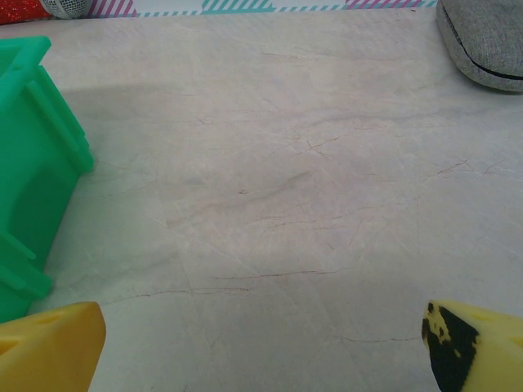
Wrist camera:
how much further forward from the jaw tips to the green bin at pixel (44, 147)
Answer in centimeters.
around 10.2 centimeters
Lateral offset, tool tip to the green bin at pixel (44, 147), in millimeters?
left by 120 millimeters
